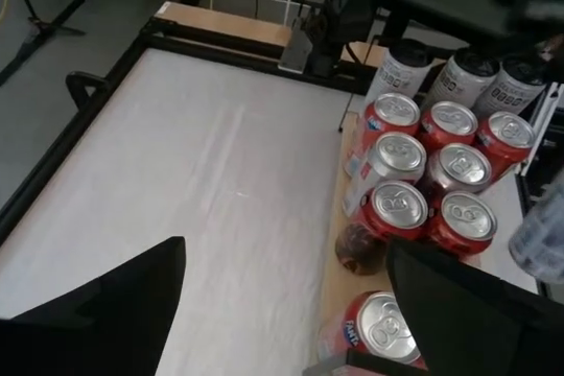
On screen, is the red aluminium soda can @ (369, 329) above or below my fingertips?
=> The red aluminium soda can @ (369, 329) appears below the fingertips in the camera image.
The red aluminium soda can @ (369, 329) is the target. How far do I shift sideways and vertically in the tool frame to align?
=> The alignment correction needed for the red aluminium soda can @ (369, 329) in the gripper's frame is 8.1 cm to the right and 13.7 cm down.
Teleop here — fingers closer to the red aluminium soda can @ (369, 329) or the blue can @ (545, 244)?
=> The hand is nearer to either the red aluminium soda can @ (369, 329) or the blue can @ (545, 244), and that one is the red aluminium soda can.
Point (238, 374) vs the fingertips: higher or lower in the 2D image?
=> Point (238, 374) is lower in the 2D image.
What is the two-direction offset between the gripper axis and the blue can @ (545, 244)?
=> Aligning the claw with the blue can @ (545, 244) in the gripper frame takes 21.2 cm to the right and 7.0 cm down.
